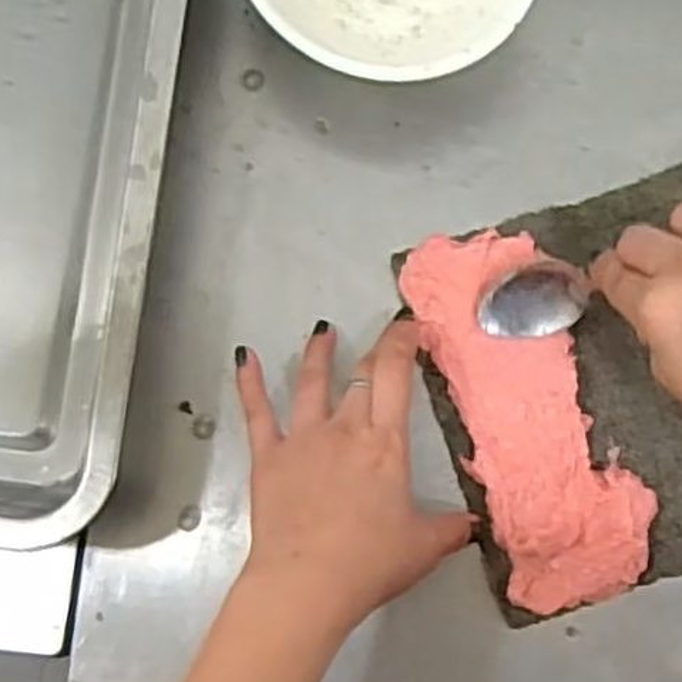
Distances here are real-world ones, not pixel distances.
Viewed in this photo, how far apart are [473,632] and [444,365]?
0.14 meters

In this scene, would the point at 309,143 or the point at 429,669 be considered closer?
the point at 429,669

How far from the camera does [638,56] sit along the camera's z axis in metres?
0.51

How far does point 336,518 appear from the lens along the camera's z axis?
38.0cm

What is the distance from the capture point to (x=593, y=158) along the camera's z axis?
501mm

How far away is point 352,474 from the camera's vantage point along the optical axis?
40.1cm

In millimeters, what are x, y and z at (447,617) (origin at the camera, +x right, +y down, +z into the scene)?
(53, 138, 453)

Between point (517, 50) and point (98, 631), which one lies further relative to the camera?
point (517, 50)

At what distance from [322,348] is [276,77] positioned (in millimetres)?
145

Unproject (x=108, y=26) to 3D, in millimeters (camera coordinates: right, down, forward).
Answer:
(-111, -150, 528)

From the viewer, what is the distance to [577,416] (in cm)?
46.2

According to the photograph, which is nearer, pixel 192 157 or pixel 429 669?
pixel 429 669

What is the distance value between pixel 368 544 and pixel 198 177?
8.60 inches

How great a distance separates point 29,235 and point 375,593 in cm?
25.7

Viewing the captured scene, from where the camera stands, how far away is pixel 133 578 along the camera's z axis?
463mm

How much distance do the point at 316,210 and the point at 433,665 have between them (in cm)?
23.6

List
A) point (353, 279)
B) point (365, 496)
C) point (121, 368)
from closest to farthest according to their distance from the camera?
point (365, 496) < point (121, 368) < point (353, 279)

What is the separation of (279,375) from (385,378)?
0.240ft

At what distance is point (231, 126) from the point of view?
51.3cm

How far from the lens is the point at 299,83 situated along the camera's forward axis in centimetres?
51.9

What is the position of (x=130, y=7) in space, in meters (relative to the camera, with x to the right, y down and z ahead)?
(-0.100, -0.159, 0.529)

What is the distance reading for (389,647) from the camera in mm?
452

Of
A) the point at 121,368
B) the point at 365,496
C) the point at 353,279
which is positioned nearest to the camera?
the point at 365,496
